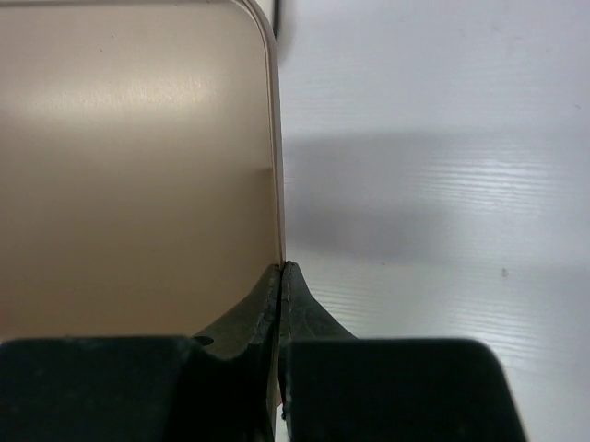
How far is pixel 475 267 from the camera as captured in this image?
0.918 feet

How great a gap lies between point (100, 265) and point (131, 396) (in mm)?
165

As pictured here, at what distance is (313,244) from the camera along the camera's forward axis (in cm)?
32.7

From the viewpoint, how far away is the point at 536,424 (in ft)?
0.886

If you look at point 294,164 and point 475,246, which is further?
point 294,164

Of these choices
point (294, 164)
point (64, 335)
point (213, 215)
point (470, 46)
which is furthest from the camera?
point (294, 164)

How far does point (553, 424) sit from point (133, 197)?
0.324 m

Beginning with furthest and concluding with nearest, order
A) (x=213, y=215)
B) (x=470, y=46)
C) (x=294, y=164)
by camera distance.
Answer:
(x=294, y=164) → (x=470, y=46) → (x=213, y=215)

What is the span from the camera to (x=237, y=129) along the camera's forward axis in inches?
5.46

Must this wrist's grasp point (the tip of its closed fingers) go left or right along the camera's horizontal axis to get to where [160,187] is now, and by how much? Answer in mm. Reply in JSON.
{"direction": "left", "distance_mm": 52}

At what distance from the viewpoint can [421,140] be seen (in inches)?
11.37

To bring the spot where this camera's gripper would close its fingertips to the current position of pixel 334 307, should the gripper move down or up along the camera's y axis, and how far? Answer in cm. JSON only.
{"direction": "down", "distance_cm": 5.5}

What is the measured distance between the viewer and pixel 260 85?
13.2 cm

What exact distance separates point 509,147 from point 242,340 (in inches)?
10.55

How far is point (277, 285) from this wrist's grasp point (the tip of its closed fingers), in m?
0.035

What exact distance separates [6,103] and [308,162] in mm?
219

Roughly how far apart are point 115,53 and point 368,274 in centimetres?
24.3

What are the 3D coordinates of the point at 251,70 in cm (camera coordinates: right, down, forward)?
(-1.6, -5.5, 13.1)

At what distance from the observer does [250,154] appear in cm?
14.1

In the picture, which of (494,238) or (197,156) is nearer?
(197,156)

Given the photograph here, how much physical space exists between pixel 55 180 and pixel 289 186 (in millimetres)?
201

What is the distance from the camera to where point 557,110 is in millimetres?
254

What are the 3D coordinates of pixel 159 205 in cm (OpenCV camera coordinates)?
(-5.9, -0.8, 15.6)

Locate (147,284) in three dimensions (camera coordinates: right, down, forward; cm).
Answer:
(-7.2, 2.9, 17.4)

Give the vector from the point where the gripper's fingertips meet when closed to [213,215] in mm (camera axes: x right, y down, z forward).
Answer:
(-30, -22, 4)

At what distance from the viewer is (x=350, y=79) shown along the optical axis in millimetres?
307

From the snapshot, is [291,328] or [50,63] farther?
[50,63]
